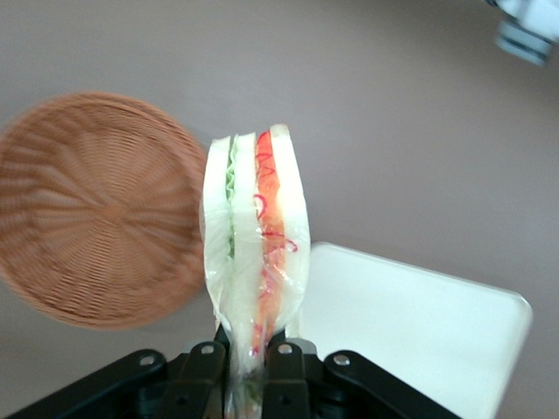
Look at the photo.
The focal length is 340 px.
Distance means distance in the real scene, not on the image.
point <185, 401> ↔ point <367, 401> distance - 0.049m
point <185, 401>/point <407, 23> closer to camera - point <185, 401>
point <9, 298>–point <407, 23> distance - 0.670m
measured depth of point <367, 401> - 0.093m
